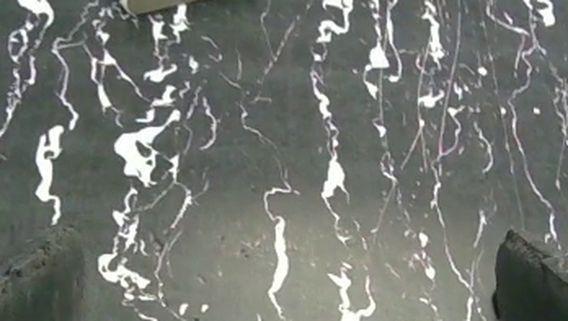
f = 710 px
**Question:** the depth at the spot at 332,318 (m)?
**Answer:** 0.406

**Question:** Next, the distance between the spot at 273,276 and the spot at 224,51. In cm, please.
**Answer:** 16.8

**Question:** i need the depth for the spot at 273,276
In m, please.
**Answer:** 0.414

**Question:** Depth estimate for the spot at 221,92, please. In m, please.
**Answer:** 0.475

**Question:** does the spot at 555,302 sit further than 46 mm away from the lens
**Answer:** yes

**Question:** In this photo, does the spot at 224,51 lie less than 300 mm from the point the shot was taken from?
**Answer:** no

